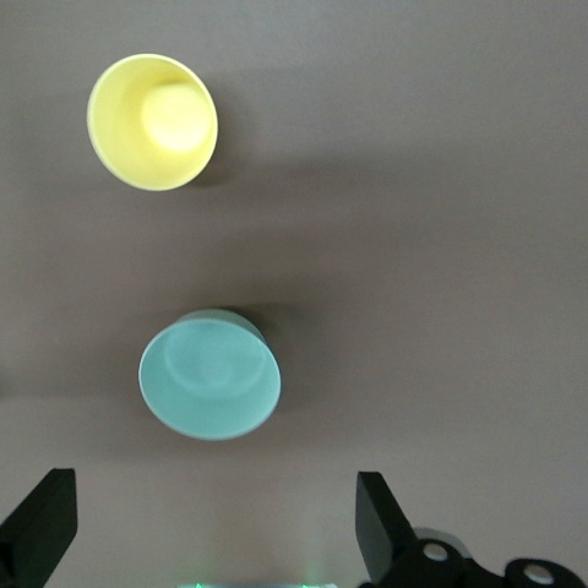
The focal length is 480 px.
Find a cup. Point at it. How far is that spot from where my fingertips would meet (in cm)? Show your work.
Where the fingertips would meet: at (219, 478), depth ≈ 16.4 cm
Cup: at (151, 109), depth ≈ 34.8 cm
Forward = object depth − fingertip depth = 34.8 − 16.4 = 18.4 cm
Right of the fingertips ≈ -6.2 cm
Down from the fingertips ≈ -20.2 cm
Distance = √(forward² + right² + down²) = √(18.4² + (-6.2)² + (-20.2)²) = 28.0 cm
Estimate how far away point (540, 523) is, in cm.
53.5
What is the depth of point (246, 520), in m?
0.547
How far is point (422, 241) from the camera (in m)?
0.390
